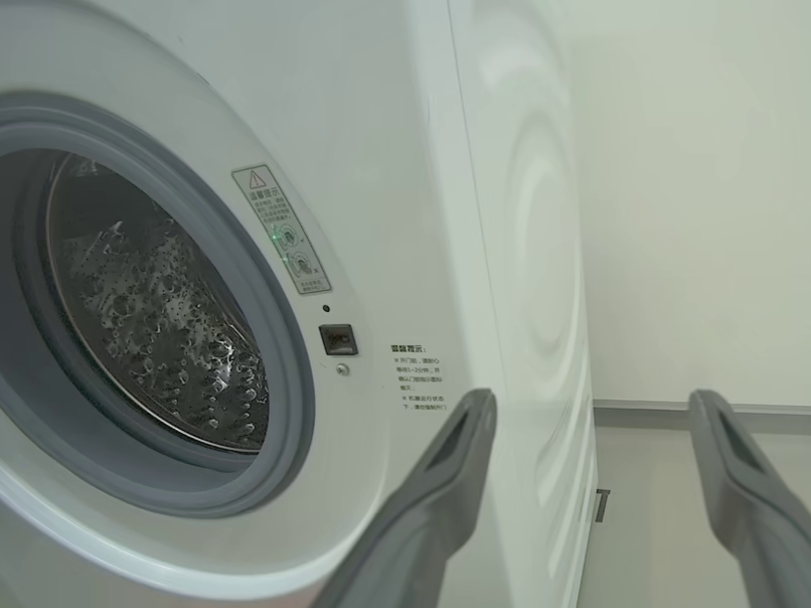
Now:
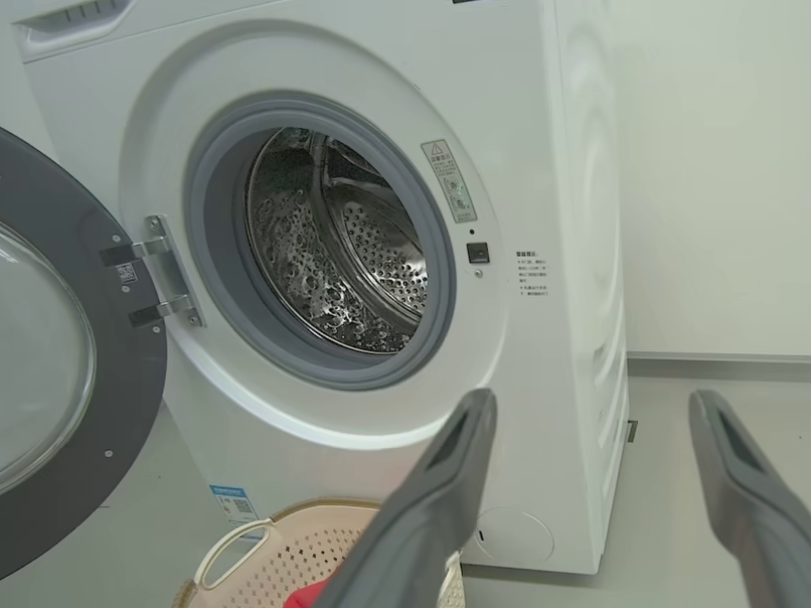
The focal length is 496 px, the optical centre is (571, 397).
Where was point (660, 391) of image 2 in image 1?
[635, 449]
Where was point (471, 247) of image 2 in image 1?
[327, 330]
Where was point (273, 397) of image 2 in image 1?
[90, 519]
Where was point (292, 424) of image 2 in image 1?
[118, 556]
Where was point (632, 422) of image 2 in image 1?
[602, 492]
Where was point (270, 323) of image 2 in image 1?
[81, 418]
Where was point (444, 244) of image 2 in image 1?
[286, 325]
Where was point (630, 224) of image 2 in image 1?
[596, 255]
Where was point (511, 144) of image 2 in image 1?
[365, 174]
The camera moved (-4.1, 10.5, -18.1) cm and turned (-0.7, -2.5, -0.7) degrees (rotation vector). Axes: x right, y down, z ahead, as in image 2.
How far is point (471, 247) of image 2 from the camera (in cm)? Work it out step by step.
In image 1: (327, 330)
Lens distortion: small
Without the rotation = (327, 330) rotated by (0.7, 2.5, 0.7) degrees = (354, 322)
Parallax in x = 354 - 471 = -117 px
Pixels from centre = 354 - 571 = -217 px
Depth = (focal length * move right - pixels from centre * move ahead) / parallax = (496 * (-4.1) - (-217) * (-18.1)) / (-117) = (-2033.6 - 3927.7) / (-117) = -5961.3 / (-117) = 51.0 cm
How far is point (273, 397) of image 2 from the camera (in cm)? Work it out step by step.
In image 1: (90, 519)
Lens distortion: too large to triangulate
Estimated depth ~ 65.3 cm
